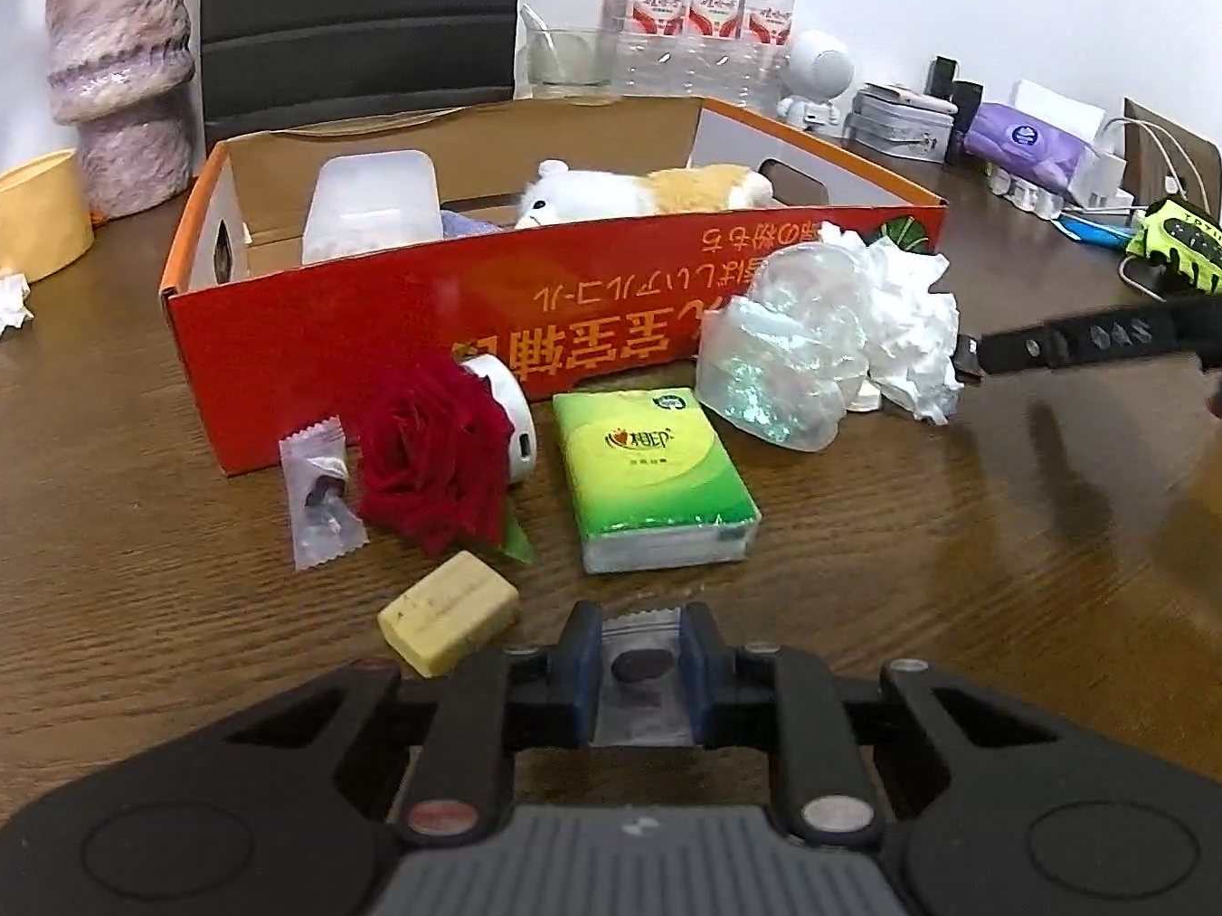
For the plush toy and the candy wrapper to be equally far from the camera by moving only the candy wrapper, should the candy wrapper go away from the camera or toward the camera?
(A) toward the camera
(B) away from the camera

B

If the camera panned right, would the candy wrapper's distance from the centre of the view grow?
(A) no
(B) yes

B

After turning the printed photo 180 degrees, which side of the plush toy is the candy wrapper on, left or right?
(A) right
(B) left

A

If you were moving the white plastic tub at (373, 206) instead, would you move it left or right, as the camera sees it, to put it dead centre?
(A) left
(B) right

B

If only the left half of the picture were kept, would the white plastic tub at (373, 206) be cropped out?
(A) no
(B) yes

A

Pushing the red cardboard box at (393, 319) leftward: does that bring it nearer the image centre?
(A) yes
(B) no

B

